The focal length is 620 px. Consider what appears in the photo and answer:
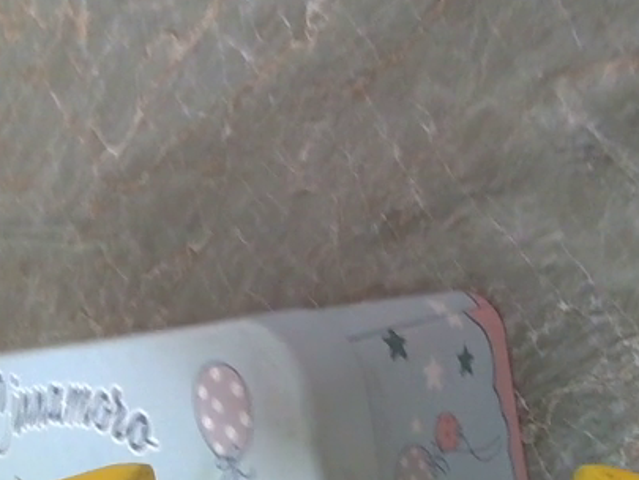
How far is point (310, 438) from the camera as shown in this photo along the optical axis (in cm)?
9.6

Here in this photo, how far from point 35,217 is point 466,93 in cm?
24.5

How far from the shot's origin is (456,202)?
160 millimetres

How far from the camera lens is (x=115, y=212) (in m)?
0.270

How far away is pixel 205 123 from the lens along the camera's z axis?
227 mm

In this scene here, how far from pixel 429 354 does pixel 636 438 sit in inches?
2.05

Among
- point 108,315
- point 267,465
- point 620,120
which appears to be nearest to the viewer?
point 267,465

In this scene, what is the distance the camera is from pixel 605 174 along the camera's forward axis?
5.28 inches

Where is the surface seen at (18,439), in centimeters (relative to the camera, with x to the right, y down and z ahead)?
(-7.8, 5.2, 16.3)

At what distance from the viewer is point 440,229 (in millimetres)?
163

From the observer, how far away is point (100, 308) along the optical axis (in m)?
0.283

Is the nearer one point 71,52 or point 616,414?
point 616,414

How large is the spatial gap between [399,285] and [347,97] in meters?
0.057

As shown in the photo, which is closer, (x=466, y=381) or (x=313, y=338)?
(x=313, y=338)

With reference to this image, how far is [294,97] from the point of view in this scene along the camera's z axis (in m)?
0.197

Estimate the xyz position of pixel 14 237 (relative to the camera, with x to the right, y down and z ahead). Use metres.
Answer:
(-0.161, -0.001, 0.338)

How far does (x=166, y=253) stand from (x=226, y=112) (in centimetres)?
6.3
